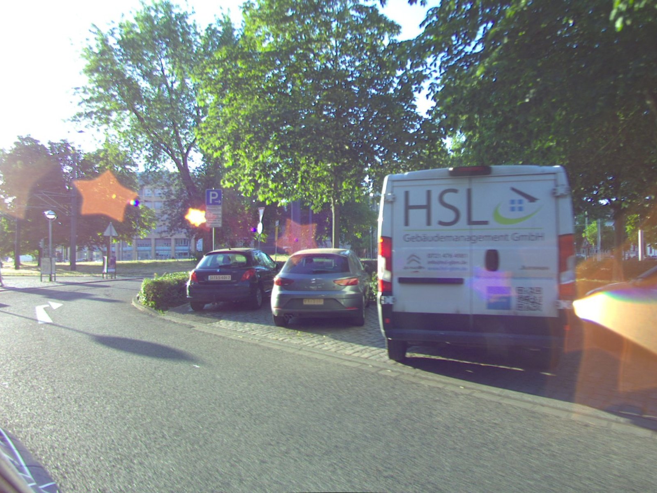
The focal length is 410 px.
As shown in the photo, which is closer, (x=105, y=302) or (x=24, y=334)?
(x=24, y=334)

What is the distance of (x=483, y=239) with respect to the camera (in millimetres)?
4229

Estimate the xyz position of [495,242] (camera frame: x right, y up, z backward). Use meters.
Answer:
(1.73, 0.05, -4.20)

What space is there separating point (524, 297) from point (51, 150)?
5111 centimetres

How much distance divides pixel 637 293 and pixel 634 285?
0.12 meters

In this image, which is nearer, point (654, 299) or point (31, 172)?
point (654, 299)

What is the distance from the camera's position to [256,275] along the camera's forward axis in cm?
975

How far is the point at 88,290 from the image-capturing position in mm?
17372

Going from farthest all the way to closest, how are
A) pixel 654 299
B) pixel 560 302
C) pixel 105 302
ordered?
1. pixel 105 302
2. pixel 654 299
3. pixel 560 302

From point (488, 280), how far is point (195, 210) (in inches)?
1372

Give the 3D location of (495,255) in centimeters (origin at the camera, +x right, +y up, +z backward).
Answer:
(173, -9, -419)

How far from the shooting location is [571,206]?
396cm

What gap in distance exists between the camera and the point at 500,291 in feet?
13.6

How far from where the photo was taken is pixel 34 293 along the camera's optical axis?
16588 mm

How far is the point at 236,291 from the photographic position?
9411 mm

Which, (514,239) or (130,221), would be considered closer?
(514,239)

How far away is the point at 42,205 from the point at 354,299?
146ft

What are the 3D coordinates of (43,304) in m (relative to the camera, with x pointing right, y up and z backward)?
(-8.68, -1.71, -12.73)

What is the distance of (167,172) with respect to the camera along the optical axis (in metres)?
34.6

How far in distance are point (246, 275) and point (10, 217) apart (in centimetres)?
5172

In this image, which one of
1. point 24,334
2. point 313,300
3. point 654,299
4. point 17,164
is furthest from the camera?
point 17,164

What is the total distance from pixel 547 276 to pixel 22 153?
60280 millimetres

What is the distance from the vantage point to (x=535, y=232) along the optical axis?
13.4ft
